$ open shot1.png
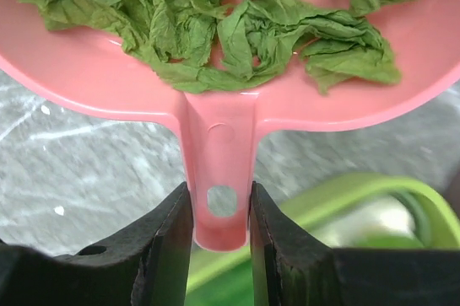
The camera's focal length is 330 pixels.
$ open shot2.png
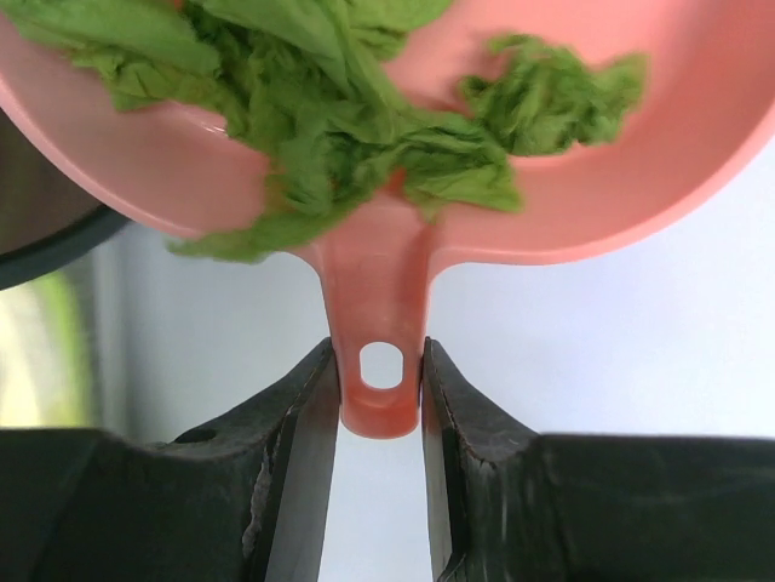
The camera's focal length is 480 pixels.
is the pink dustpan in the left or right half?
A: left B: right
A
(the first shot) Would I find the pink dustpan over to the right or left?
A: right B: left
A
